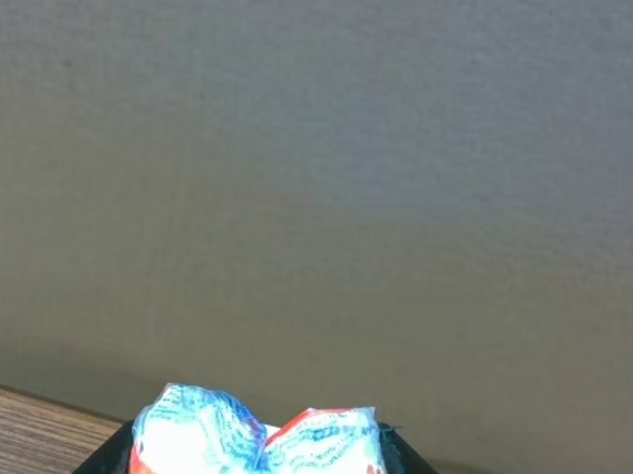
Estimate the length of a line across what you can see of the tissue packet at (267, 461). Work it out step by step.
Actual size ≈ 4.1 cm
Edges: (129, 461), (382, 461)
Size in the image = 382 - 129 = 253 px
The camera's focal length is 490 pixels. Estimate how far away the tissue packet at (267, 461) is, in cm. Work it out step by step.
Distance = focal length * actual size / size in the image = 490 * 4.1 / 253 = 7.9 cm
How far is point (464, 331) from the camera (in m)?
0.204
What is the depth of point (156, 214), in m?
0.203
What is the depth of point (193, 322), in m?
0.228
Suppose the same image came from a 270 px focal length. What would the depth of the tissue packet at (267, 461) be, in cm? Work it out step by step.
Distance = focal length * actual size / size in the image = 270 * 4.1 / 253 = 4.4 cm
